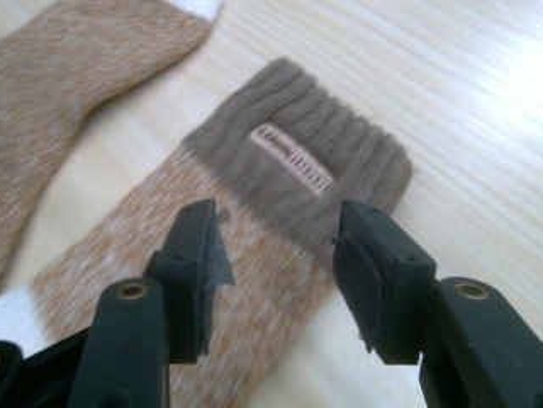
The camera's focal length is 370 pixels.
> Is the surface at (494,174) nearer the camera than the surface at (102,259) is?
Nope
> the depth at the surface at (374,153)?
About 15 cm
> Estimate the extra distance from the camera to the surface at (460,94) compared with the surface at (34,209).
About 3 cm
